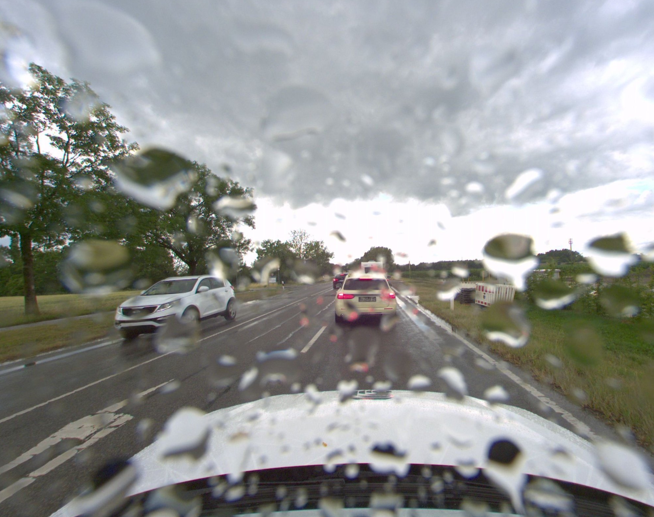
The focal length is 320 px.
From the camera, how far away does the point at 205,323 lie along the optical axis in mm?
9897

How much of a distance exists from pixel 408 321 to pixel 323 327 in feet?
8.71

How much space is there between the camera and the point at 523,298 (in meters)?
14.4

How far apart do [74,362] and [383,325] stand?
6671 mm

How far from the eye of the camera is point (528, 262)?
539 inches

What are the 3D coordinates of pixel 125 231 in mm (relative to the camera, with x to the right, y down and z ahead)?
(-11323, -1488, 19588)

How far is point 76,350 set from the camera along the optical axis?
8.34 metres

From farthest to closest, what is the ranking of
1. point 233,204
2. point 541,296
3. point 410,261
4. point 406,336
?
point 410,261 → point 233,204 → point 541,296 → point 406,336

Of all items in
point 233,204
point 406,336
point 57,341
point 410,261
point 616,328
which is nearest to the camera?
point 406,336

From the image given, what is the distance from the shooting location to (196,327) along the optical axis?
31.2ft

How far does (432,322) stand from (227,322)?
21.8 ft

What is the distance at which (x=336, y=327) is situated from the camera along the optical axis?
8.75 m

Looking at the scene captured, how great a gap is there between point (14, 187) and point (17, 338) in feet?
19.9

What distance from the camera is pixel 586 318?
359 inches

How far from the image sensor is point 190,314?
931cm

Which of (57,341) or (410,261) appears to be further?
(410,261)

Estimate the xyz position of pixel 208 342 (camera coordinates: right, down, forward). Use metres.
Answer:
(-2.72, 1.94, 7.70)

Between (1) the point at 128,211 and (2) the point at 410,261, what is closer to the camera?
(1) the point at 128,211

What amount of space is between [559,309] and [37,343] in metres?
16.7

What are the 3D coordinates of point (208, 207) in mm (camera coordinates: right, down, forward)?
(-9561, -4103, 27663)

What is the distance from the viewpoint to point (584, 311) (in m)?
9.81

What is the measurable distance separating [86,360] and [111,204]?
700 inches

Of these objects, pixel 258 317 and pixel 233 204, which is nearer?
pixel 258 317
